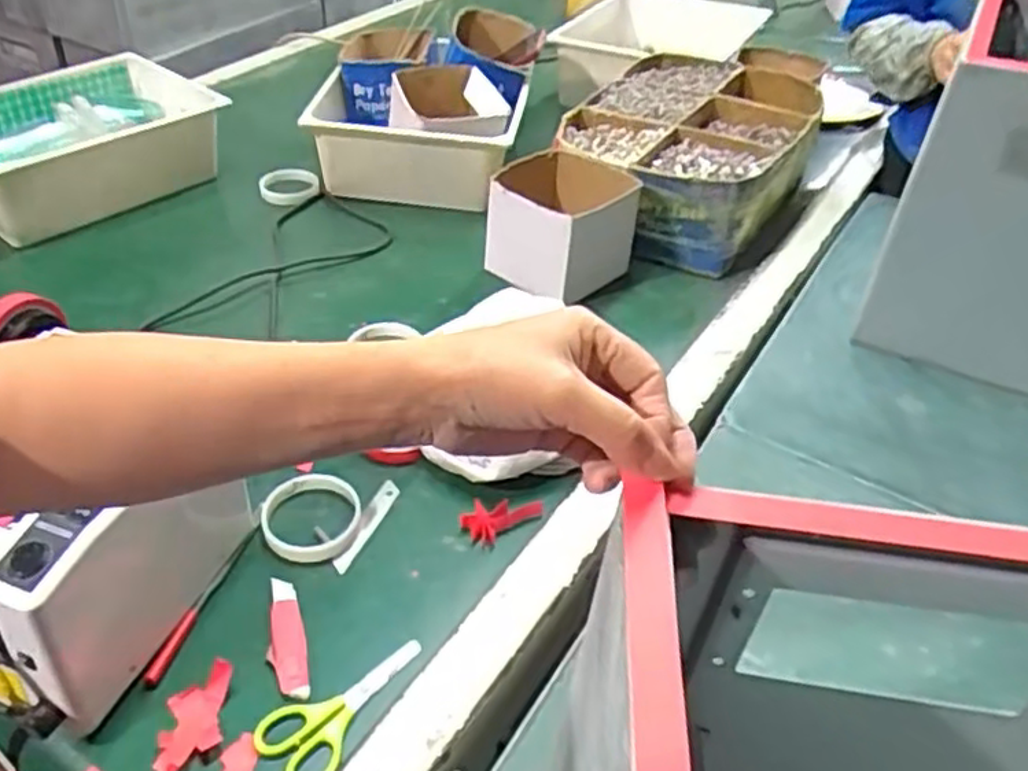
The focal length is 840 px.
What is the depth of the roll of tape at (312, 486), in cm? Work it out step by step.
Endpoints: (259, 518), (361, 518)
True span ≈ 8.7 cm
Span in pixels = 361 − 259 = 102 px
Depth = focal length × true span ÷ span in pixels = 840 × 8.7 ÷ 102 = 71.6 cm
